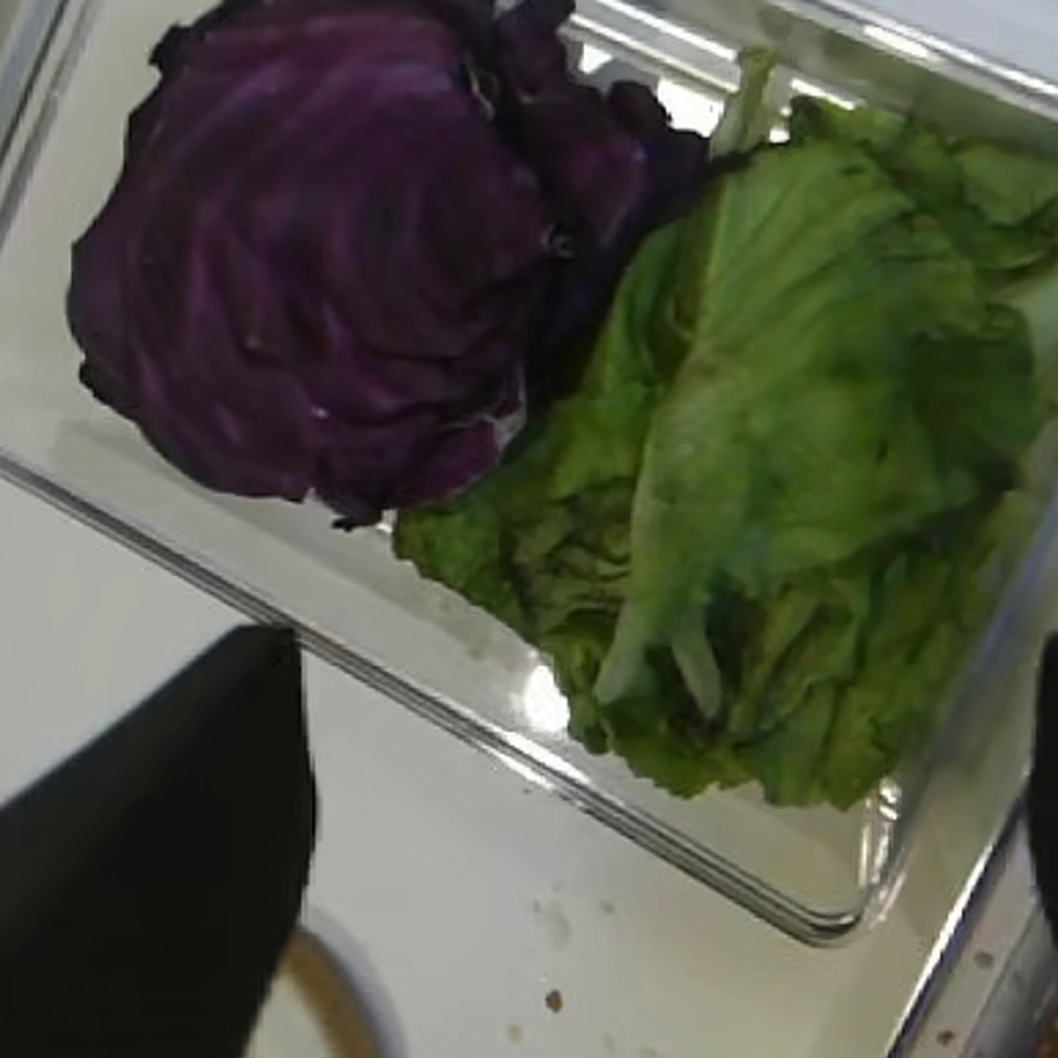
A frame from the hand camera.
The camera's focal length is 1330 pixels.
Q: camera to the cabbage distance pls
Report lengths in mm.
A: 226
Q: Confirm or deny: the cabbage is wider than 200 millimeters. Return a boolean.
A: false
